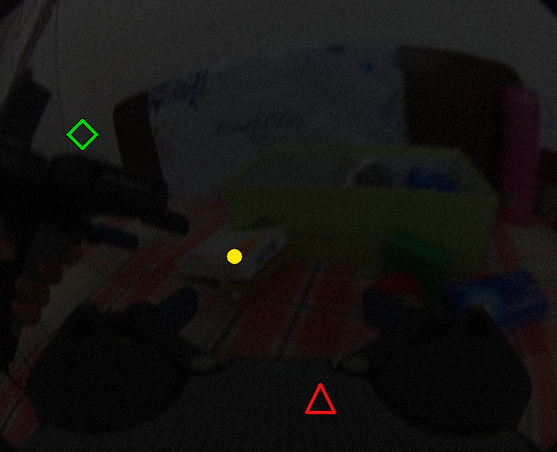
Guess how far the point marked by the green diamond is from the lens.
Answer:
627 mm
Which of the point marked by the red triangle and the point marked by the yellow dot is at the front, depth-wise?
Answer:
the point marked by the red triangle
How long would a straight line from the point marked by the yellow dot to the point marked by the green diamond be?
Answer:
799 mm
